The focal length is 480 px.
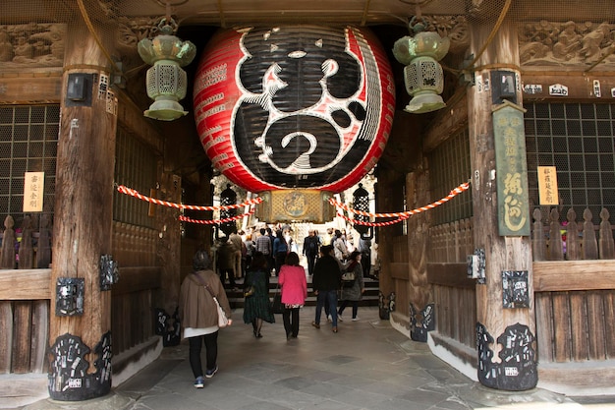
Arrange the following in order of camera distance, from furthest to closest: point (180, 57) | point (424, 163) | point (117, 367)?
point (424, 163) → point (117, 367) → point (180, 57)

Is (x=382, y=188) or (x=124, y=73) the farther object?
(x=382, y=188)

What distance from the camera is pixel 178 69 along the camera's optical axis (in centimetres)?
535

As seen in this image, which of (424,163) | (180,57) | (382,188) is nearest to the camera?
(180,57)

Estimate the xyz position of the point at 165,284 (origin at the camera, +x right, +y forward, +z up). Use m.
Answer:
(-2.58, 8.74, -1.45)

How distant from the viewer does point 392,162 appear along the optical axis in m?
9.51

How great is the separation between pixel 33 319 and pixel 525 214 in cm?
601

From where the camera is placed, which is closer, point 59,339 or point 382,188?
point 59,339

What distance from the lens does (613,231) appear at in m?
6.38

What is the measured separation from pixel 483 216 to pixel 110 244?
4612 mm

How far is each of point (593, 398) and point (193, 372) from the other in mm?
5121

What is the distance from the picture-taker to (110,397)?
5.55 meters

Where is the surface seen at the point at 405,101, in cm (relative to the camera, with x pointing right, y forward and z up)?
(192, 946, 203)

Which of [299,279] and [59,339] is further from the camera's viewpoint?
[299,279]

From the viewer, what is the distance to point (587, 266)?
6.02 metres

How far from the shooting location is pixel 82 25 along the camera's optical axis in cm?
596

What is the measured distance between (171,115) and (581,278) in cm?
532

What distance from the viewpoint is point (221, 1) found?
19.7 feet

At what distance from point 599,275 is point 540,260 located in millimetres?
758

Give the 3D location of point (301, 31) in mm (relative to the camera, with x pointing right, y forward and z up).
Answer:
(-76, 5730, 2060)

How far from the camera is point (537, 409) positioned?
527 centimetres

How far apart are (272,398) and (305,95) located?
3.65 metres

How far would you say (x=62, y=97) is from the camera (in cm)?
589
